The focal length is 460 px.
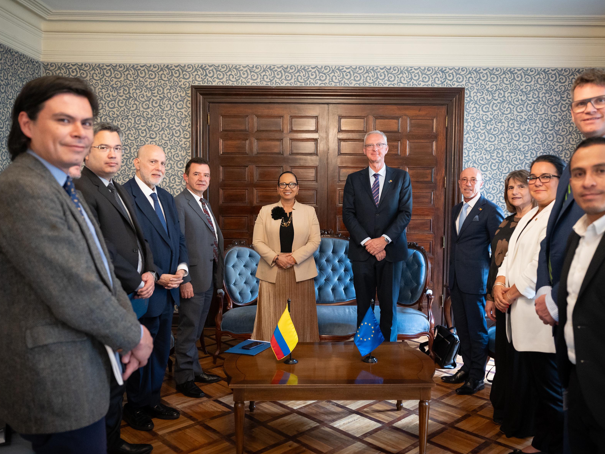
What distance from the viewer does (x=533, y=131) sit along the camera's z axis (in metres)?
4.89

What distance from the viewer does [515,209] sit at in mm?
2897

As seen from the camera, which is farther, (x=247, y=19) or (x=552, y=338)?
(x=247, y=19)

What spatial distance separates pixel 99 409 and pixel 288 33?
14.4ft

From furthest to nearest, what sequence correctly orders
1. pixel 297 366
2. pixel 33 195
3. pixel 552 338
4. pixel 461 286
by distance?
1. pixel 461 286
2. pixel 297 366
3. pixel 552 338
4. pixel 33 195

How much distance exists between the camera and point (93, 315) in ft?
4.18

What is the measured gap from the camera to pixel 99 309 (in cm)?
128

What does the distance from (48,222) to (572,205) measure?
6.30ft

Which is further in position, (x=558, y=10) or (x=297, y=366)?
(x=558, y=10)

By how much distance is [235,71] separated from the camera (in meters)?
4.96

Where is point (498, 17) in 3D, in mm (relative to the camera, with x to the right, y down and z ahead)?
(2032, -2168, 4648)

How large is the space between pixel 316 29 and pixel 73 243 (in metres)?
4.27

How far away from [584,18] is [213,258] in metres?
4.43

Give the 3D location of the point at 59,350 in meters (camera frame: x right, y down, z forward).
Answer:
(-0.66, 0.33, 1.27)

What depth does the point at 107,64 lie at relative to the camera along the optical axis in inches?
198

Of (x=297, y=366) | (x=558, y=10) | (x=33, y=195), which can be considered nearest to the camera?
(x=33, y=195)

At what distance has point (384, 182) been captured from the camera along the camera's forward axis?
3.60 metres

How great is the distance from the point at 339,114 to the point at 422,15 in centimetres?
131

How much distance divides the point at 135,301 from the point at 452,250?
238 centimetres

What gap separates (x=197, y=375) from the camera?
3.60 m

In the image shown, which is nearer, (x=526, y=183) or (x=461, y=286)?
(x=526, y=183)

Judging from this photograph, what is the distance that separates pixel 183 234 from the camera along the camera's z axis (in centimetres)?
335

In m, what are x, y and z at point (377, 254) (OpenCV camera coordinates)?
(0.57, 0.21, 3.47)
